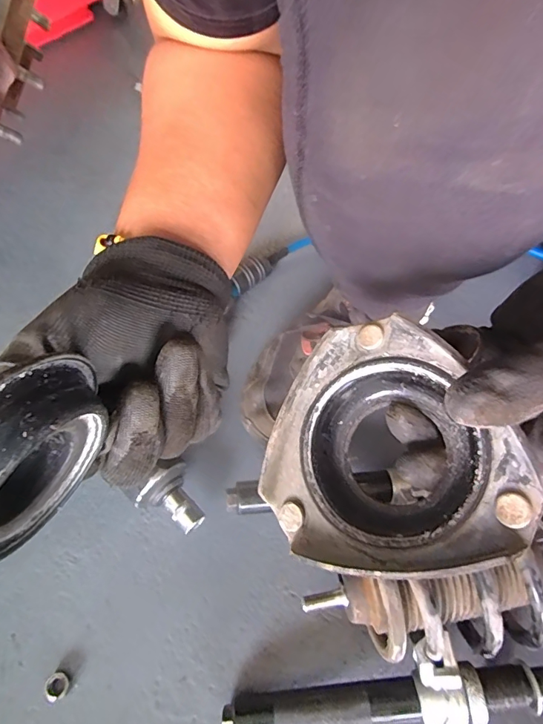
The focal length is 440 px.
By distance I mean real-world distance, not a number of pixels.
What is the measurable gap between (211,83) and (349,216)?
0.483 ft

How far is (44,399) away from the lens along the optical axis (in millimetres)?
146

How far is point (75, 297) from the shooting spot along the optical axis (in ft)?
0.643

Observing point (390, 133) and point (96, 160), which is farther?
point (96, 160)

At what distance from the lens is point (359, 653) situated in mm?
417

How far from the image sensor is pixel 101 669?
15.69 inches

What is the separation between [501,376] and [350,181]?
10.0 cm

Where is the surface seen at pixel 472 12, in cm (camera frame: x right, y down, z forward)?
(5.4, -9.3, 11.9)

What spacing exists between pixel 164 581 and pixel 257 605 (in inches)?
3.73

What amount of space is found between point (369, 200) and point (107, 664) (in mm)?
445

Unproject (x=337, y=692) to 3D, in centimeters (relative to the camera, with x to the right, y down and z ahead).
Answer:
(5.6, 27.8, 37.3)

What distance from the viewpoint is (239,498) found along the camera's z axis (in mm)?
423

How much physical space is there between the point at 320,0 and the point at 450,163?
0.068m

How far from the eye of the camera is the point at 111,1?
2.728ft

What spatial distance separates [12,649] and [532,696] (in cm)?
44.1

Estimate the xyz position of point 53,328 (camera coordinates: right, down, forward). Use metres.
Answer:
(-0.092, -0.014, 0.187)

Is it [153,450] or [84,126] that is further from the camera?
[84,126]

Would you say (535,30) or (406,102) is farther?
(406,102)

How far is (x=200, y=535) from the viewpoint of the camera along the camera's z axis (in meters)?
0.460

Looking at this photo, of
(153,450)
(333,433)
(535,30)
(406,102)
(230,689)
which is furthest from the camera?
(230,689)

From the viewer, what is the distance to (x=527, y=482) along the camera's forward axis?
0.185 m

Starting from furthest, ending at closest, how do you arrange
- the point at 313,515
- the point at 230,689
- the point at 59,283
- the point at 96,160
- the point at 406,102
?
1. the point at 96,160
2. the point at 59,283
3. the point at 230,689
4. the point at 313,515
5. the point at 406,102

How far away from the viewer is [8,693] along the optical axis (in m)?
0.382
